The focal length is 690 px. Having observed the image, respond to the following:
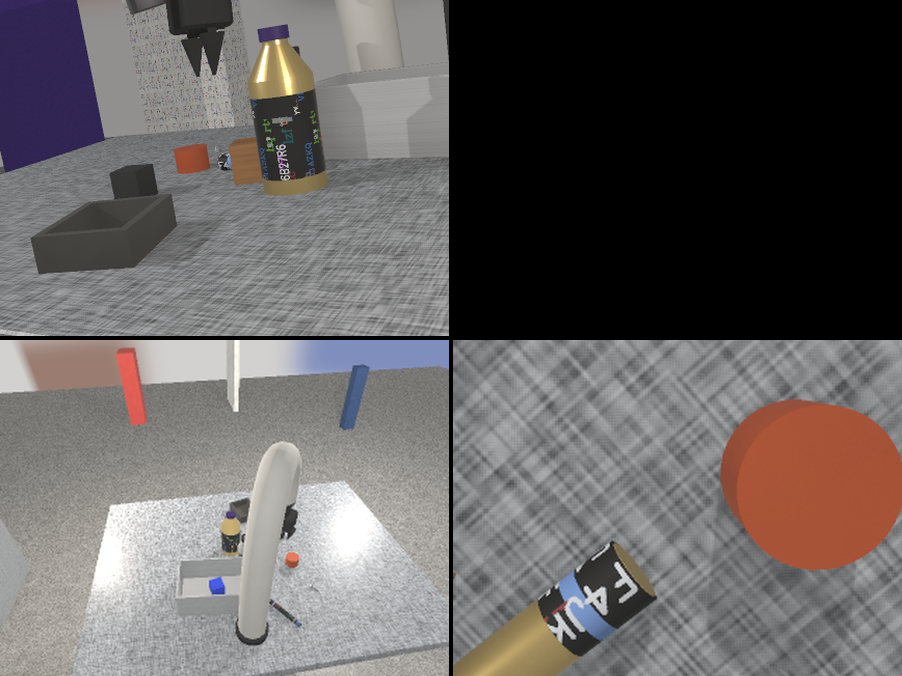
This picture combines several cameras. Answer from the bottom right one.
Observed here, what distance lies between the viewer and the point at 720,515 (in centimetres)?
20.8

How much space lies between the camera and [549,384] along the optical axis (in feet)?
0.64

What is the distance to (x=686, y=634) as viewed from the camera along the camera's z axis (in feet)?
0.71

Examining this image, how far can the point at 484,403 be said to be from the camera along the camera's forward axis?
0.642 feet

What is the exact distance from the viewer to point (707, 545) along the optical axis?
0.689ft
